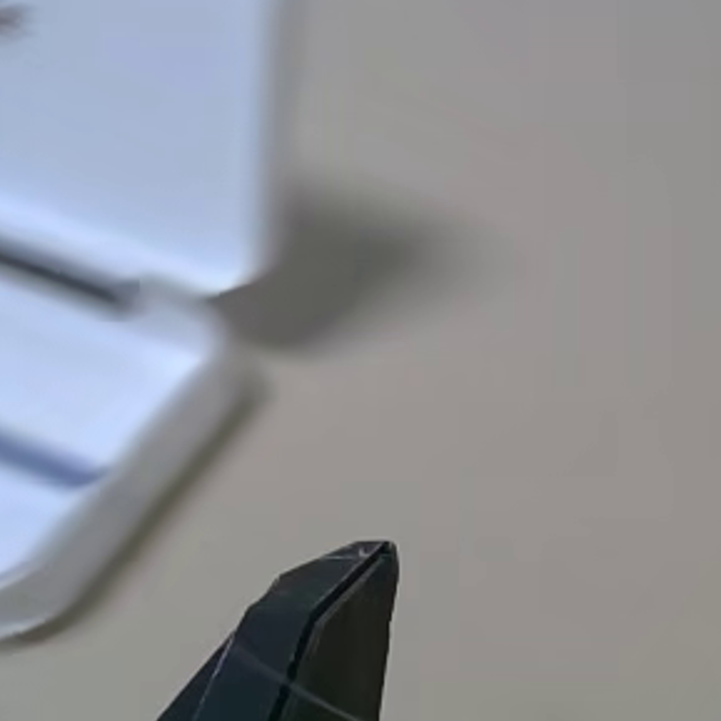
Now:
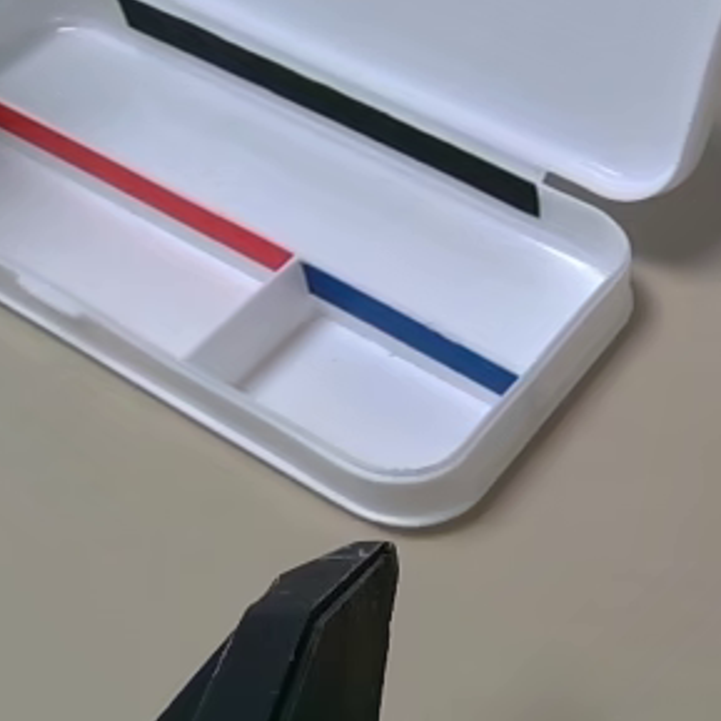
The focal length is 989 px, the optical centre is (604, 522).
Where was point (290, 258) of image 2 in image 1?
out of view
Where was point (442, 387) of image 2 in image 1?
[37, 495]
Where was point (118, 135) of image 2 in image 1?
out of view
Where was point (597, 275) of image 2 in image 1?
[199, 366]
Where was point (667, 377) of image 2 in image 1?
[271, 456]
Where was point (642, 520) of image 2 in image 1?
[242, 597]
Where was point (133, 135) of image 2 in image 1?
out of view
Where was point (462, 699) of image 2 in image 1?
out of view
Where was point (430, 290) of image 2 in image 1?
[22, 400]
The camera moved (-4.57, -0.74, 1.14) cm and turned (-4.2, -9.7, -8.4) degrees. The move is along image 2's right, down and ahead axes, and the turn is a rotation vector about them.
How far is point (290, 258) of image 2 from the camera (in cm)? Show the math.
Match in image 1: out of view, so can't triangulate
Depth by eye ≈ 21.5 cm
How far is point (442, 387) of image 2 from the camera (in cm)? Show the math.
Match in image 1: (37, 495)
Lens distortion: small
Corrected for the turn = (37, 495) rotated by (4.2, 9.7, 8.4) degrees = (252, 362)
Shift in x = 252 - 442 = -190 px
Pixels from centre = 252 - 604 = -352 px
Depth = (focal length · move right - pixels from centre · move ahead) / shift = (989 · (-4.57) - (-352) · 1.14) / (-190) = (-4519.73 - (-401.28)) / (-190) = -4118.45 / (-190) = 21.7 cm
